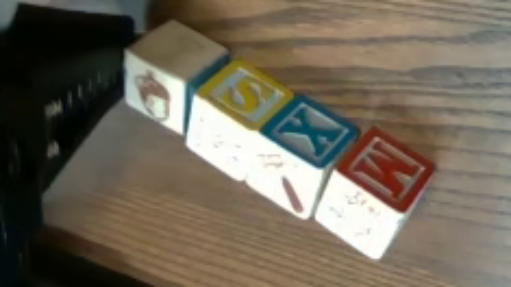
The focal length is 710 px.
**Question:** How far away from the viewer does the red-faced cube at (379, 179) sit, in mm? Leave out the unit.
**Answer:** 253

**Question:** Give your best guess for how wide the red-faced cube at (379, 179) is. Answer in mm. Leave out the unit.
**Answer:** 30

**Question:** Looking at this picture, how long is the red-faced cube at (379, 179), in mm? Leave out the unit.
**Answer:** 43

